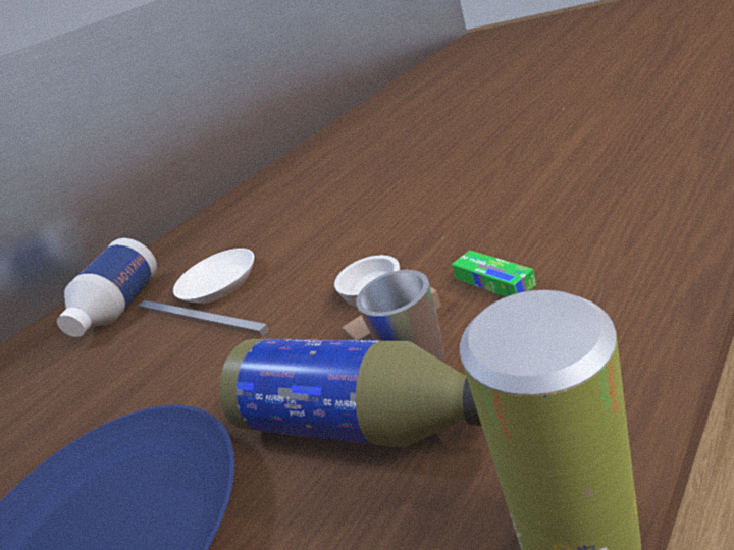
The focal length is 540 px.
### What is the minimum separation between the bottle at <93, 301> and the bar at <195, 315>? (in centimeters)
approximately 1.3 centimeters

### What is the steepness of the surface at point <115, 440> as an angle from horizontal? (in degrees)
approximately 35 degrees

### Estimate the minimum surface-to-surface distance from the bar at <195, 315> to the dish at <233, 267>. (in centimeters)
approximately 0.8 centimeters

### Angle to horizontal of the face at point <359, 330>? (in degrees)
approximately 0 degrees

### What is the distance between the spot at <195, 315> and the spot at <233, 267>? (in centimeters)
approximately 9.6 centimeters

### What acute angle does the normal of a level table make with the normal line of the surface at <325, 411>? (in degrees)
approximately 68 degrees

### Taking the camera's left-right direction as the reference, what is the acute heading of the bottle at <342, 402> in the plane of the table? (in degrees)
approximately 23 degrees

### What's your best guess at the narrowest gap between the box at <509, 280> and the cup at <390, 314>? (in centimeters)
approximately 6.6 centimeters

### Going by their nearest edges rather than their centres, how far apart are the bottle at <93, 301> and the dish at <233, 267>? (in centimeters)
approximately 5.7 centimeters

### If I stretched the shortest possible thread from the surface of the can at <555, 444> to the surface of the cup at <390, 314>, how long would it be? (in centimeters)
approximately 11.8 centimeters

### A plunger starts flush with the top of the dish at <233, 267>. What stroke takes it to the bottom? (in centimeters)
approximately 1.5 centimeters

